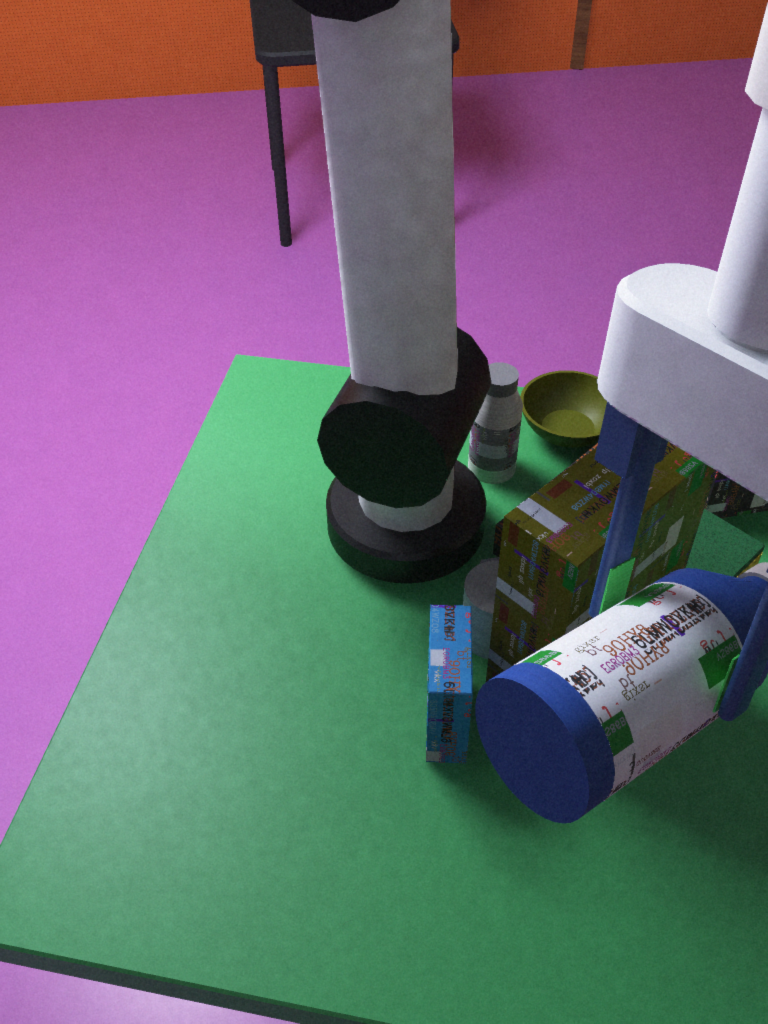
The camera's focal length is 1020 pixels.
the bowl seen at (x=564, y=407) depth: 0.96 meters
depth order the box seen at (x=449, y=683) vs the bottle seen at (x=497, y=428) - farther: The bottle
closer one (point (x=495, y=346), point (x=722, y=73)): Point (x=495, y=346)
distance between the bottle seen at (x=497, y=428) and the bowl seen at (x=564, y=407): 0.14 meters
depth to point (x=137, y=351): 2.17 meters
